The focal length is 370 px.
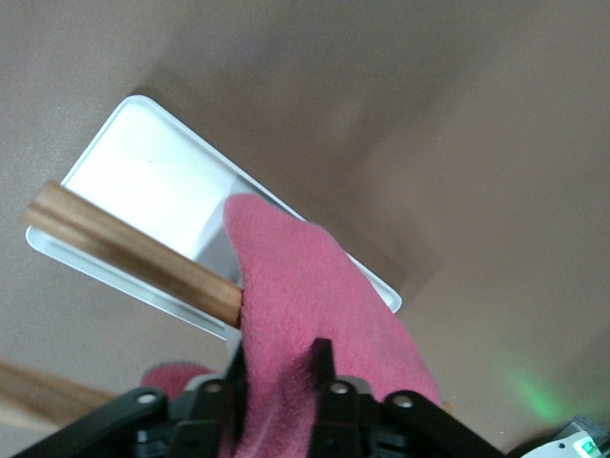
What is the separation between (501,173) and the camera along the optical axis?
27.7 cm

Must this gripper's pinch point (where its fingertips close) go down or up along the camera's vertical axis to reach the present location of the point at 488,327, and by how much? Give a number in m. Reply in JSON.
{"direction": "down", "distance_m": 0.030}

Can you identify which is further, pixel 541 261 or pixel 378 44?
pixel 541 261

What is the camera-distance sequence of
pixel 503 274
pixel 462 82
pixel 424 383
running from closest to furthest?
pixel 424 383 → pixel 462 82 → pixel 503 274

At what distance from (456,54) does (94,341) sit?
29.9cm

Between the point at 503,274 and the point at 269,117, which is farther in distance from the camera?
the point at 503,274

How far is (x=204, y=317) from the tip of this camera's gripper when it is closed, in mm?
116

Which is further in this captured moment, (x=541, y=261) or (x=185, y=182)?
(x=541, y=261)

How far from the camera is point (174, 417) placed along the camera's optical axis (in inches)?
4.27

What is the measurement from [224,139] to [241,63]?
4.2 centimetres

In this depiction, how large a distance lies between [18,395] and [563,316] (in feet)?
1.486

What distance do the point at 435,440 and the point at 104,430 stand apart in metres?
0.085

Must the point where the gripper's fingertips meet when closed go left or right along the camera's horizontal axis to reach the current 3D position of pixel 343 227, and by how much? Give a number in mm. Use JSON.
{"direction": "right", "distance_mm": 35}

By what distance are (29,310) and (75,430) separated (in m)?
0.173

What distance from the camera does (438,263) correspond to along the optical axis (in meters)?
0.302

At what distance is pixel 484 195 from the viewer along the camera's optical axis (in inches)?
11.11

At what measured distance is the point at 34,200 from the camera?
102 millimetres

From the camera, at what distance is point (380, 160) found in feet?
0.804

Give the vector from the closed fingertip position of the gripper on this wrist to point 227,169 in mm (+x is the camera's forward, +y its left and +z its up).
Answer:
(49, 36, 99)

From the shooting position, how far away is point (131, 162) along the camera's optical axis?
0.652 feet

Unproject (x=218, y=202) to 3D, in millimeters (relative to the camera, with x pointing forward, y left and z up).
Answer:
(223, 54, 18)

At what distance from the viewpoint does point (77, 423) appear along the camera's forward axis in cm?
9.8

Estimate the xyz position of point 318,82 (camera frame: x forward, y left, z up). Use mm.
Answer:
(211, -6, 86)

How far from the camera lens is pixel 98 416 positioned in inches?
3.96

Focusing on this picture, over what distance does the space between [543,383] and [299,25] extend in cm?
47.6

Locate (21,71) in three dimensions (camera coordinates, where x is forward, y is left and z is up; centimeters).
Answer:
(17.2, 13.5, 7.6)

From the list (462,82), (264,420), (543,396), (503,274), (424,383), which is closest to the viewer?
(264,420)
